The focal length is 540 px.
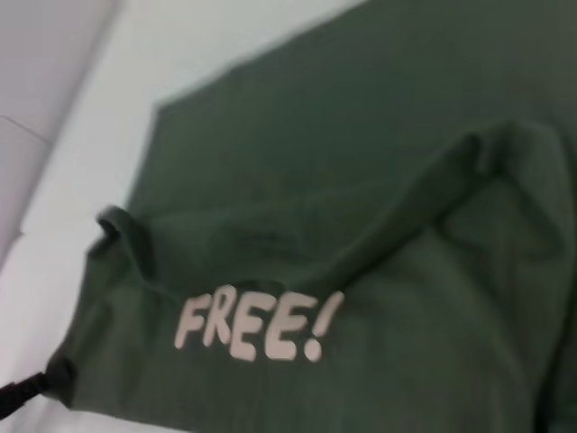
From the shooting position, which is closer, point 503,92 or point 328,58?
point 503,92

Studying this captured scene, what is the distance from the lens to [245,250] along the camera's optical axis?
0.47m

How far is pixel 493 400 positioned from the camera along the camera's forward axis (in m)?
0.27

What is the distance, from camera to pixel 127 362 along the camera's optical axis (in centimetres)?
51.2

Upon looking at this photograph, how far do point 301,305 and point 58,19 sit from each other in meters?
0.90

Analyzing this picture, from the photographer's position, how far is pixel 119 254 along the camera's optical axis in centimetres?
61.2

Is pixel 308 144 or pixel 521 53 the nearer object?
pixel 521 53

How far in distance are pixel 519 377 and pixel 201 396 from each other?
0.808 ft

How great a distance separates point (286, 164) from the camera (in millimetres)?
494

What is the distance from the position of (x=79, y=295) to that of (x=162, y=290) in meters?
0.17

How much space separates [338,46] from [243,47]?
0.18 metres

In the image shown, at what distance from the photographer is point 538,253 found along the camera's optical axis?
291 mm

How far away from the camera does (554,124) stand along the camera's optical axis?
1.073 feet

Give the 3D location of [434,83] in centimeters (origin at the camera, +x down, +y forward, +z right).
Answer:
(-10.2, 41.6, 10.6)

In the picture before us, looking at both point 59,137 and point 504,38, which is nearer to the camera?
point 504,38

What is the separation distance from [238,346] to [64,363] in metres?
0.25

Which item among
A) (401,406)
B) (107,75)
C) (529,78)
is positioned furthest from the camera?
(107,75)

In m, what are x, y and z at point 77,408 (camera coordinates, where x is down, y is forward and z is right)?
(0.181, 0.526, -0.206)

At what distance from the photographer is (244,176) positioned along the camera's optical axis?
0.53 metres

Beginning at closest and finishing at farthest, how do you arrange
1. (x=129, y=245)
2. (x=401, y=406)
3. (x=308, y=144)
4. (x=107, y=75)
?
(x=401, y=406)
(x=308, y=144)
(x=129, y=245)
(x=107, y=75)

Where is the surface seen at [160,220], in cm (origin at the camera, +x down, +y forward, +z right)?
(0.3, 59.9, -14.5)

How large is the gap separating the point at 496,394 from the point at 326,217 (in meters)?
0.19

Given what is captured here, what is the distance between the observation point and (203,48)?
2.488 feet
